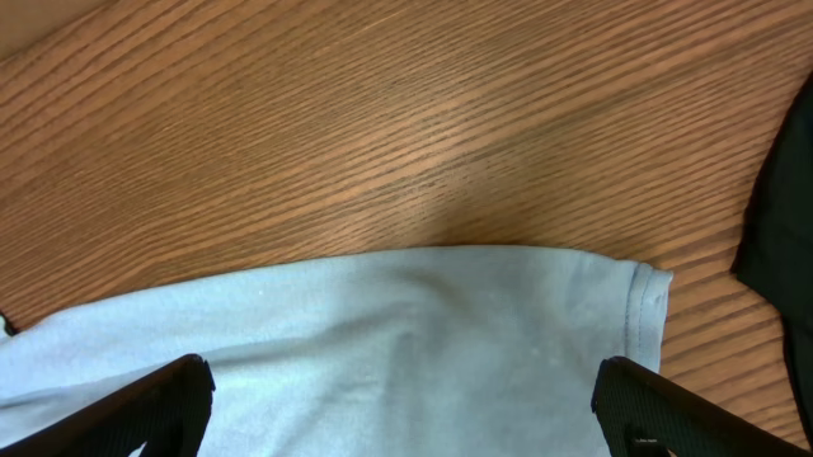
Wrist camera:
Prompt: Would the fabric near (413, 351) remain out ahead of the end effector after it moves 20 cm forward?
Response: no

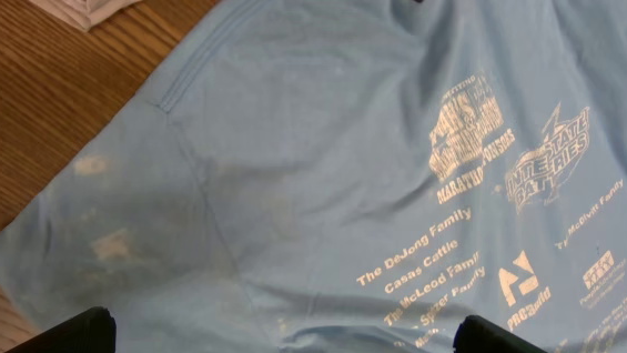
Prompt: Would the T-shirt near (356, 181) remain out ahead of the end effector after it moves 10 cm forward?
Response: yes

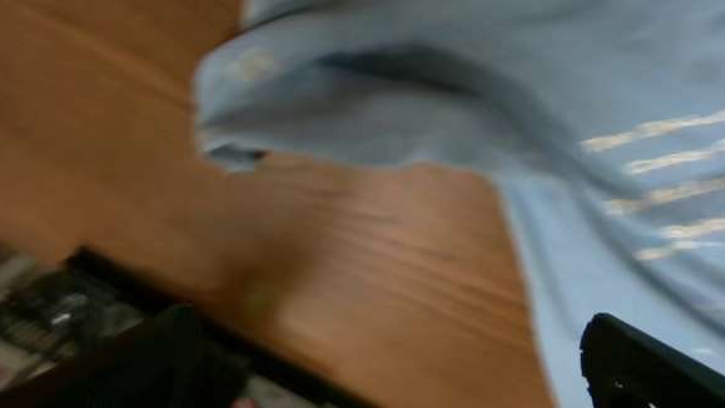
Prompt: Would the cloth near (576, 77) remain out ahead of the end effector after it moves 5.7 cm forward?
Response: yes

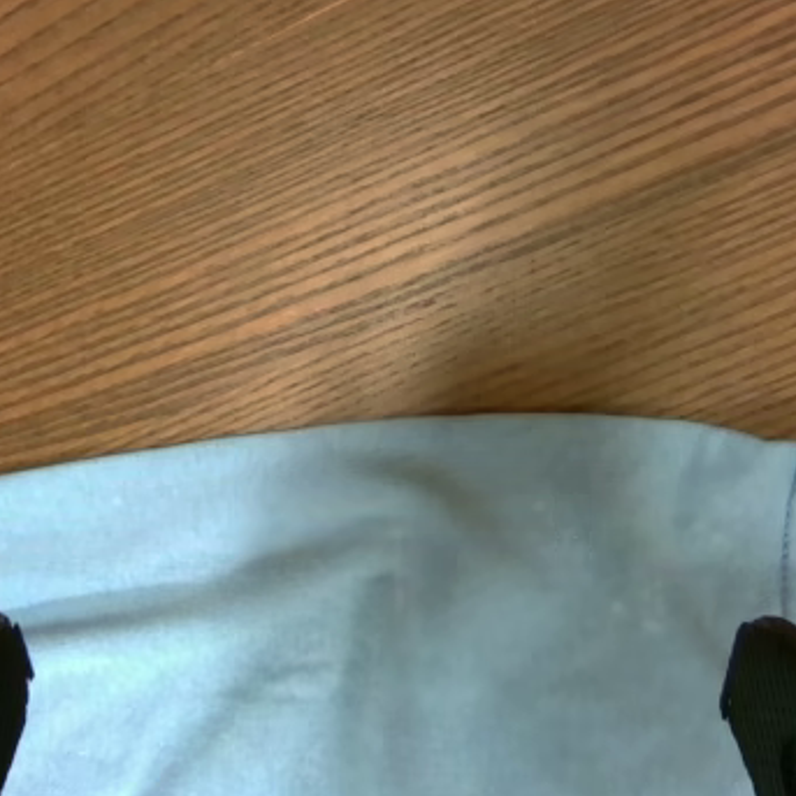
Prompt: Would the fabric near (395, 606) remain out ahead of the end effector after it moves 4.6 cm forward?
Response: yes

